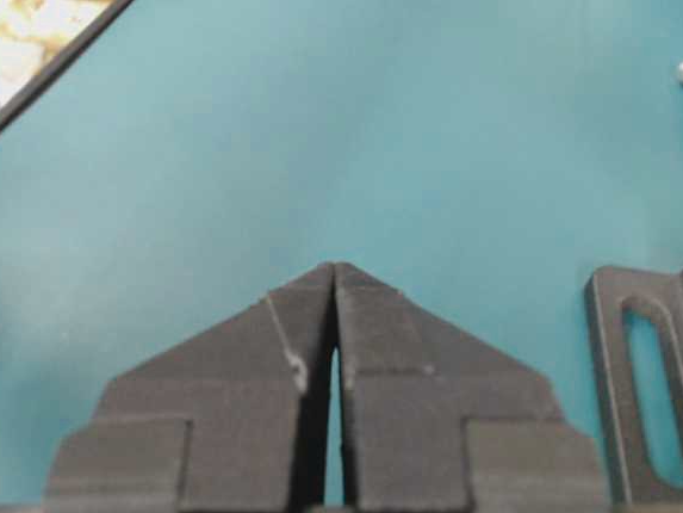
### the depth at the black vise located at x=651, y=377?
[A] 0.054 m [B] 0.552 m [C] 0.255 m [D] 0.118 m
C

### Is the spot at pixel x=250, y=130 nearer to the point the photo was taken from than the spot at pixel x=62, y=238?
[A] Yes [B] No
B

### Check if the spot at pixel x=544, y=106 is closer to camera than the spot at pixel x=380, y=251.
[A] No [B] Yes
A

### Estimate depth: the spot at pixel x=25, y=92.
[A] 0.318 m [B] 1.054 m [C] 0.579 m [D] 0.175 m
A

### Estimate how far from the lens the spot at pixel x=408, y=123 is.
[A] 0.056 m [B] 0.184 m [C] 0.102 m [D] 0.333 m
D

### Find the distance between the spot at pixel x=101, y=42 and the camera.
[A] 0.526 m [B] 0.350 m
B

